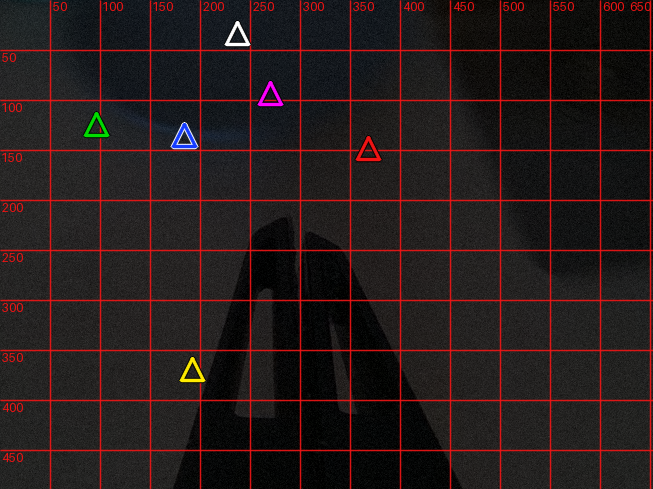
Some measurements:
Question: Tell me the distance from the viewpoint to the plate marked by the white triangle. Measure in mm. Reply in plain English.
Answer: The plate marked by the white triangle is at a depth of 384mm.

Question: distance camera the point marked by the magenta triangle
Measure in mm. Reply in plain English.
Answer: The camera sees the point marked by the magenta triangle at a depth of 351mm.

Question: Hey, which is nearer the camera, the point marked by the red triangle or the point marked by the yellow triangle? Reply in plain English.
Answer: Comparing the point marked by the red triangle and the point marked by the yellow triangle, the smaller distance from the camera belongs to the point marked by the yellow triangle.

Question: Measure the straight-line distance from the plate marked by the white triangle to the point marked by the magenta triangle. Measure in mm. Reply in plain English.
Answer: distance from the plate marked by the white triangle to the point marked by the magenta triangle is roughly 64mm

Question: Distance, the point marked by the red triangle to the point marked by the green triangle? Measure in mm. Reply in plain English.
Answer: Going straight from the point marked by the red triangle to the point marked by the green triangle covers 160mm.

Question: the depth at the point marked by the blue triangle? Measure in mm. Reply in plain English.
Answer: From the viewpoint of this photo, the point marked by the blue triangle is 322mm away.

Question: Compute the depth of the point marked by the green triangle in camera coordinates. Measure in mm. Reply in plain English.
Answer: The distance from the camera to the point marked by the green triangle is 337mm.

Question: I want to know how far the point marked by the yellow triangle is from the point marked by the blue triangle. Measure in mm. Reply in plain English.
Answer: The Euclidean distance from the point marked by the yellow triangle to the point marked by the blue triangle measures 133mm.

